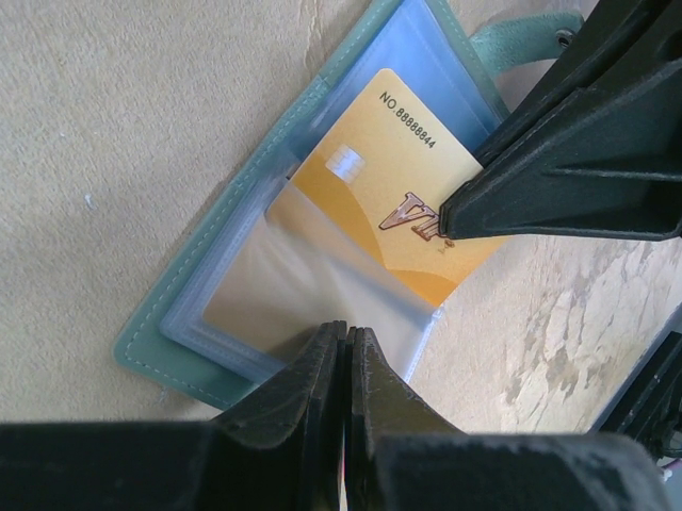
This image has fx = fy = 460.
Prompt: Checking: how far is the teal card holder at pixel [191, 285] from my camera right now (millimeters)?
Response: About 139 mm from the camera.

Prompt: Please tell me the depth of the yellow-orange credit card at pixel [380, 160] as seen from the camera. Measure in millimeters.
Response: That's 151 mm.

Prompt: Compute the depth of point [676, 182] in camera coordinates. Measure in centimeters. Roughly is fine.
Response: 15 cm, roughly.

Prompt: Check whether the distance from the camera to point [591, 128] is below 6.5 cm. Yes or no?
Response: no

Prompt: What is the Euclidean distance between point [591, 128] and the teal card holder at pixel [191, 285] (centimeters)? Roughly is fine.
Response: About 13 cm, straight-line.

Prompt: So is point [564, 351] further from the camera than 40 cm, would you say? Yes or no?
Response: no

